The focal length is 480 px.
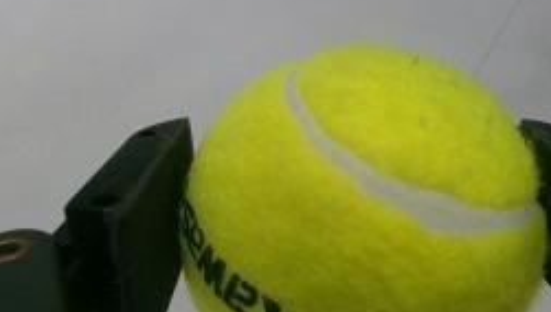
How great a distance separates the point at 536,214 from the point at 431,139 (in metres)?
0.025

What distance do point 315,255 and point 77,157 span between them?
130 millimetres

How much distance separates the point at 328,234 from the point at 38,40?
6.98 inches

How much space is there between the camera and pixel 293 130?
0.075 m

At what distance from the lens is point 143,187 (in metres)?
0.083

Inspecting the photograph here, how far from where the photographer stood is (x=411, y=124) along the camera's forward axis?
72 mm

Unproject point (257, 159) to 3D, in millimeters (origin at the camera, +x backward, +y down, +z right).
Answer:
(-76, 1, -3)

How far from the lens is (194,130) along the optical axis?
185 millimetres

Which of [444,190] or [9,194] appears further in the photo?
[9,194]

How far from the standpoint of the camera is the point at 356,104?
7.5 centimetres

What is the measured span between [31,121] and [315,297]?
149mm

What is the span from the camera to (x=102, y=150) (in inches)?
6.93

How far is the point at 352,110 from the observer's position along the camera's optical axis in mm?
74

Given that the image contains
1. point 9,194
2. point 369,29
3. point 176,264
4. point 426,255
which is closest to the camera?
point 426,255

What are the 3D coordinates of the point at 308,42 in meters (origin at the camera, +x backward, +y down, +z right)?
(-0.218, -0.051, 0.015)

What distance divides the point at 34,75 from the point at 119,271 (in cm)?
14.1

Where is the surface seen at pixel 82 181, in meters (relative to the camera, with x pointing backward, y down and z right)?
(-0.169, 0.009, -0.065)

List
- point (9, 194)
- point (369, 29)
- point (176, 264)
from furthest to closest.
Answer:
1. point (369, 29)
2. point (9, 194)
3. point (176, 264)

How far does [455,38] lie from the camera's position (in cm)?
23.3

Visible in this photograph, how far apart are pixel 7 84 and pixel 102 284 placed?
13.9 centimetres

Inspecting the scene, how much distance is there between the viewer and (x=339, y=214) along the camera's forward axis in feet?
0.221

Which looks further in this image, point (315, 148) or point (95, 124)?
point (95, 124)

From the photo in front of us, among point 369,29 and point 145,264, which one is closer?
point 145,264
